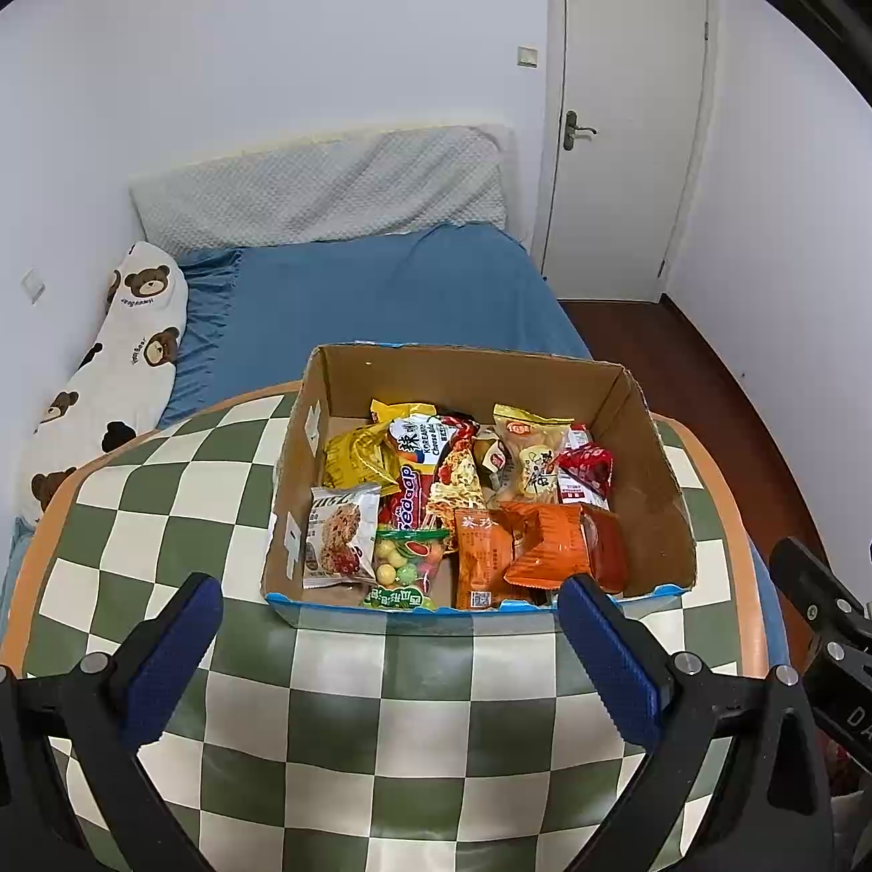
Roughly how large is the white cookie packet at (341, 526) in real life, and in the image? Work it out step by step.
Actual size ≈ 8.1 cm
Endpoints: (338, 584), (344, 490)
Size in the image = √((344 - 338)² + (584 - 490)²) = 94 px
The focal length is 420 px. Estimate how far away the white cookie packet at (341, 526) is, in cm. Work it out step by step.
Distance from the camera = focal length × actual size / size in the image = 420 × 8.1 / 94 = 36.2 cm
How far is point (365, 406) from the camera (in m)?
0.444
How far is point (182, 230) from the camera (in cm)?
128.3
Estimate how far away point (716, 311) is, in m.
1.486
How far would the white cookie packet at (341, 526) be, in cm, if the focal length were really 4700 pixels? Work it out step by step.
Distance from the camera = focal length × actual size / size in the image = 4700 × 8.1 / 94 = 405.0 cm
